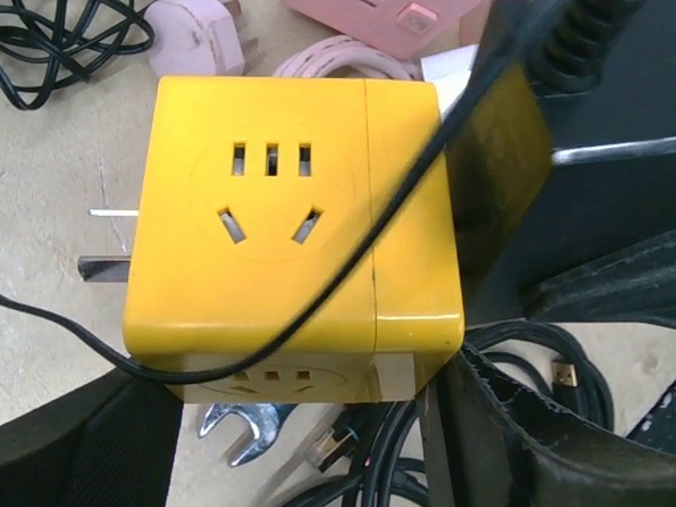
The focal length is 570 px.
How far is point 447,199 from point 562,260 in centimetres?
2.4

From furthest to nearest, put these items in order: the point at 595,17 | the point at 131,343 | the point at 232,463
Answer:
the point at 232,463, the point at 131,343, the point at 595,17

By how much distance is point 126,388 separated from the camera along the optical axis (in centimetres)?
10.4

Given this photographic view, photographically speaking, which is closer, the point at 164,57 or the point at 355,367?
the point at 355,367

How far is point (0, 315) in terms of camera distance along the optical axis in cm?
20.2

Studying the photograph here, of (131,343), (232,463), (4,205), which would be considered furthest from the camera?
(232,463)

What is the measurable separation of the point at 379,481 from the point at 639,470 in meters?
0.187

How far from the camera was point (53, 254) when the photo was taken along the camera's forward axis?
0.679ft

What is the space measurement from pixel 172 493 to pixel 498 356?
0.537ft

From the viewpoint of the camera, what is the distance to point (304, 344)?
9.7 cm

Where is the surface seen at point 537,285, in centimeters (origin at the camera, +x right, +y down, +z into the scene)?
(4.0, 0.6, 11.3)

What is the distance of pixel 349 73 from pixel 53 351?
0.161m

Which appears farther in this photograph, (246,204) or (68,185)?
(68,185)

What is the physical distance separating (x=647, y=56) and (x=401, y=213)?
0.046 meters

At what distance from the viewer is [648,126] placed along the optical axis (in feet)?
0.254

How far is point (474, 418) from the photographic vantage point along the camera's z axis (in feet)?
0.341

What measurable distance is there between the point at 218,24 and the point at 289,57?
0.165 ft

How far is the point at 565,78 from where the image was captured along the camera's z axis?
3.03 inches

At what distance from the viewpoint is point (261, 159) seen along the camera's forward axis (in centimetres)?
10.6

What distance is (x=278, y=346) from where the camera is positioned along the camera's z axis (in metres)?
0.097

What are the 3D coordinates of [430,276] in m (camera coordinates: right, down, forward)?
(0.016, 0.004, 0.100)

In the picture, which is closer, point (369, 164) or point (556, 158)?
point (556, 158)

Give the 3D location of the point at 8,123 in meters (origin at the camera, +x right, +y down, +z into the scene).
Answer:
(-0.116, -0.046, 0.198)
